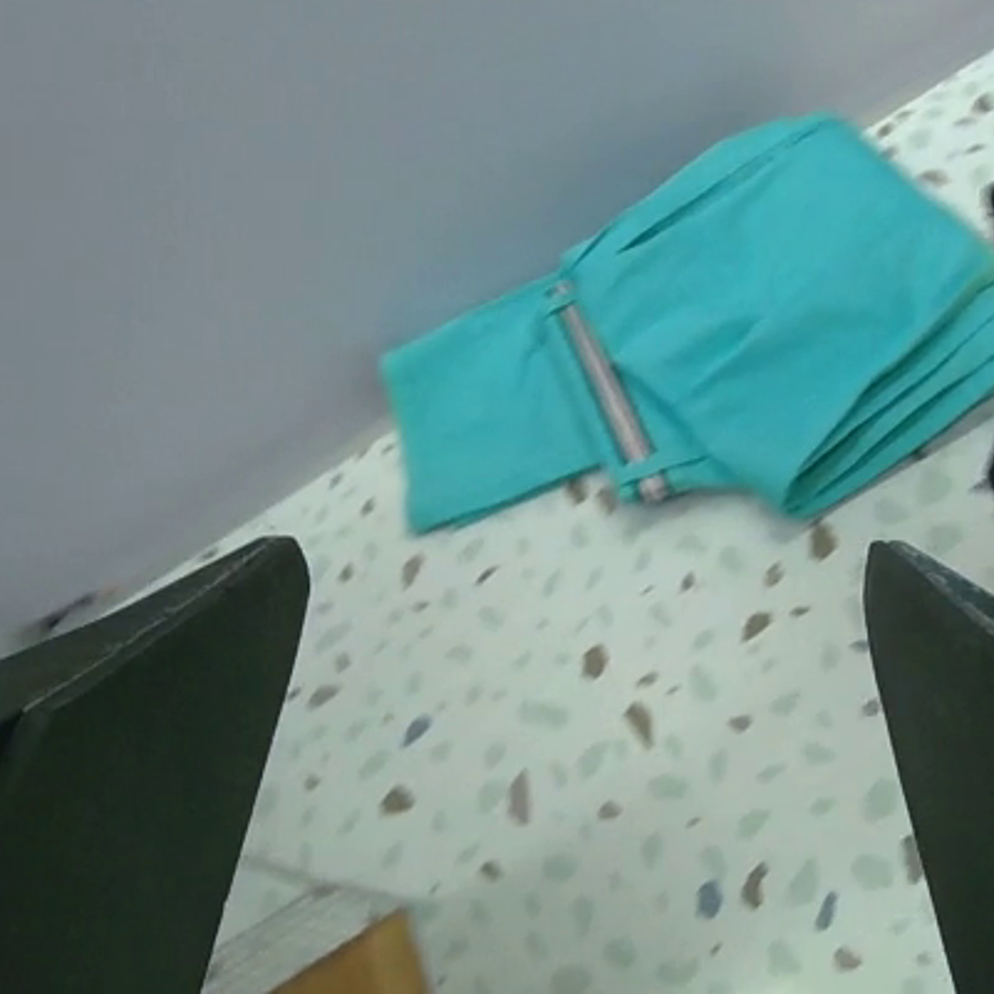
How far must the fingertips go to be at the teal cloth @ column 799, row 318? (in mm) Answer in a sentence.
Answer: Distance is 420 millimetres.
